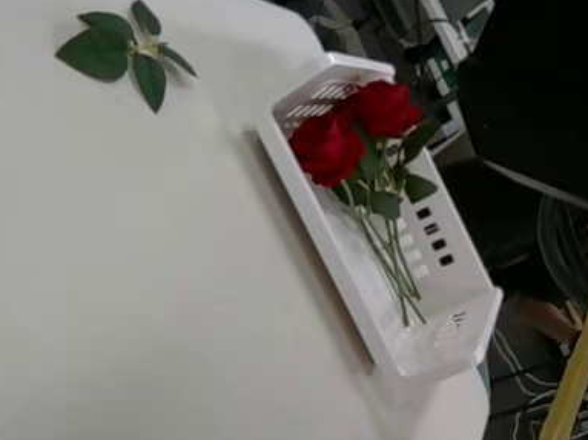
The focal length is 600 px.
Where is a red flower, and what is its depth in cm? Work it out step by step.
Pixel: (329, 151)
Endpoints: (304, 121), (351, 174)
Apparent span = √((351 − 304)² + (174 − 121)²) = 71 px
Physical span ≈ 8.2 cm
Depth = focal length × physical span / apparent span = 600 × 8.2 / 71 = 69.3 cm
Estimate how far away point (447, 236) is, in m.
0.855
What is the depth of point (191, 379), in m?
0.435
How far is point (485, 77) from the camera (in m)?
0.128
